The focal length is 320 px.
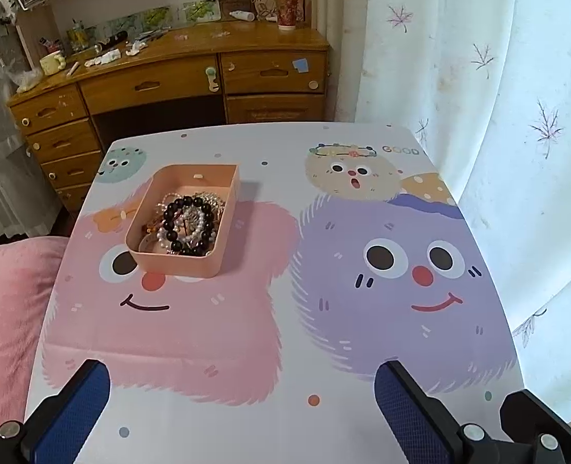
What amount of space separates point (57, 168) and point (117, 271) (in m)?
1.031

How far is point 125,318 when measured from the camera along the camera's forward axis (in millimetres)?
352

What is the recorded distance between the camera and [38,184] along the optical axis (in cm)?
111.0

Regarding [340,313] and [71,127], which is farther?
[71,127]

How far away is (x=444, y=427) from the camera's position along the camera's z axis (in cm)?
6.7

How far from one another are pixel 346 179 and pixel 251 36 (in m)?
0.732

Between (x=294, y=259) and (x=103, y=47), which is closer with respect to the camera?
(x=294, y=259)

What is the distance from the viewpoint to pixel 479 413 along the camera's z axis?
0.287 meters

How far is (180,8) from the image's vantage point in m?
1.116

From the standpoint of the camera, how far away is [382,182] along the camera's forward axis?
0.533 meters

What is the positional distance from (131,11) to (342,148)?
4.123 feet

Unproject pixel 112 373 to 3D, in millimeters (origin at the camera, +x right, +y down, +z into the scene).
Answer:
(-201, 164, 303)

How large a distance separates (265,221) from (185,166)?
0.512 feet

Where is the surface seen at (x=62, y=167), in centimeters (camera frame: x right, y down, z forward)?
(-90.7, -30.5, 106.6)

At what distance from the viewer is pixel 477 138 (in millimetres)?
434

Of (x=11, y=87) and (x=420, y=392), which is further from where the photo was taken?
(x=11, y=87)

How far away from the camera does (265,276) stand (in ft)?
1.316

